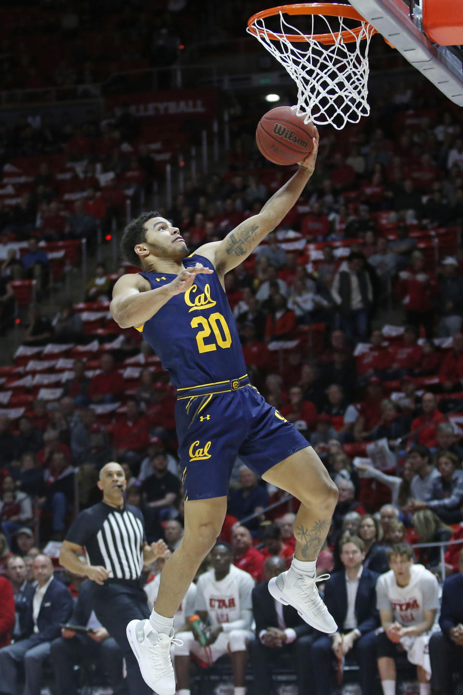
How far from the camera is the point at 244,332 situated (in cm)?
1293

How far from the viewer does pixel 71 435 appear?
12.4 meters

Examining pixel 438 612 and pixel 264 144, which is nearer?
pixel 264 144

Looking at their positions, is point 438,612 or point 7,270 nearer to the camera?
point 438,612

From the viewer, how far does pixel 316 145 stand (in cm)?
527

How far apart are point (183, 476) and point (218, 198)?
12149 mm

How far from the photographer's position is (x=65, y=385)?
13.6m

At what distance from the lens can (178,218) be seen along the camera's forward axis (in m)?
16.3

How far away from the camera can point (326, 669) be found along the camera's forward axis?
813 cm

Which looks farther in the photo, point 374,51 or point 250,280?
point 374,51

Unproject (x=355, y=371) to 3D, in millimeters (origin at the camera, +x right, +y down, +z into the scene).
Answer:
(1645, 316, 11969)

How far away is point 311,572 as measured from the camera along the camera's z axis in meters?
5.17

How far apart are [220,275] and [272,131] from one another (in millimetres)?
882

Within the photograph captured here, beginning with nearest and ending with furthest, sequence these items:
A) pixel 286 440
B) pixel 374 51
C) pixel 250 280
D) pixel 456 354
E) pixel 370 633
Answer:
pixel 286 440 → pixel 370 633 → pixel 456 354 → pixel 250 280 → pixel 374 51

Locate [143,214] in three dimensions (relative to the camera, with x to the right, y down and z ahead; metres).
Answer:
(-0.52, -0.78, 5.33)

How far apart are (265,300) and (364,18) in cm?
875

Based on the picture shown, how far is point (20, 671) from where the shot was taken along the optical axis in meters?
8.94

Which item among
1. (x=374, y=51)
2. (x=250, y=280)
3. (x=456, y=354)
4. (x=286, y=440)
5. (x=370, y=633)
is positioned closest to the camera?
(x=286, y=440)

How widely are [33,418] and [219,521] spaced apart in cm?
889

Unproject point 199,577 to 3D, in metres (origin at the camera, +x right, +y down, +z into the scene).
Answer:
(-0.31, 2.25, 8.84)

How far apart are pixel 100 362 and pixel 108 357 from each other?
0.55 m

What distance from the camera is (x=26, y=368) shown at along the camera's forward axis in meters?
14.4

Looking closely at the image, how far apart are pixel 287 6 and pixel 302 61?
0.36 m
